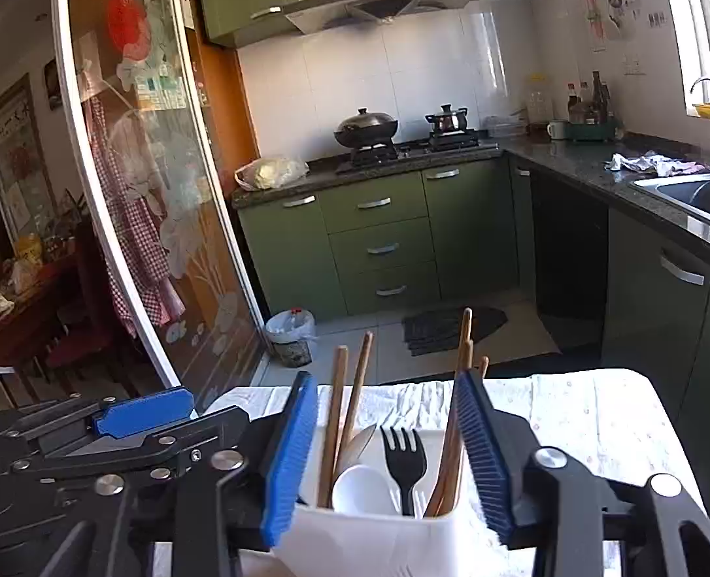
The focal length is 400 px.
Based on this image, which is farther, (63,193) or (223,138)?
(63,193)

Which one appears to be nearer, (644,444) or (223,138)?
(644,444)

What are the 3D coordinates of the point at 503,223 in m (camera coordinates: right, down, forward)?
(0.672, -0.299, 1.738)

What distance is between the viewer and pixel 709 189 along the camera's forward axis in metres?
0.628

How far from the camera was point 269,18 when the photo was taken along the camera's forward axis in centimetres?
155.6

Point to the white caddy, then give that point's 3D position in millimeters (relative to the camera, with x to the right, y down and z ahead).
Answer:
[379,555], at (11, 151, 192)

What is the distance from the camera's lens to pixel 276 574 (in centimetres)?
28.4

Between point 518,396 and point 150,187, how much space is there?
4.148 ft

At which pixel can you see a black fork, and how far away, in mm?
(402, 460), 224 mm

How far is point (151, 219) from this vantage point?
1.206 meters

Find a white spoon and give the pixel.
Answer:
(363, 489)

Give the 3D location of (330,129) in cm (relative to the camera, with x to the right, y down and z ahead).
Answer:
(-14.5, -88.4, 211.9)

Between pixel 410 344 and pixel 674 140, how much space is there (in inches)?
56.59

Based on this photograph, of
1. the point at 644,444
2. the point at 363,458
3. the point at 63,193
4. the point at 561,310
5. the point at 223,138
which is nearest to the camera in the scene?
the point at 363,458

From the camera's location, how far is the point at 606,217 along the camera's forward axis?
836 millimetres

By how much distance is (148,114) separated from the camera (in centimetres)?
120.4

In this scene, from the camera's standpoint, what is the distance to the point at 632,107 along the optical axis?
125.3 cm

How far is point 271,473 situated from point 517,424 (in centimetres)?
5.8

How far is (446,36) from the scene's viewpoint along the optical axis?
1.855m

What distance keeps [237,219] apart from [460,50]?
1494 mm
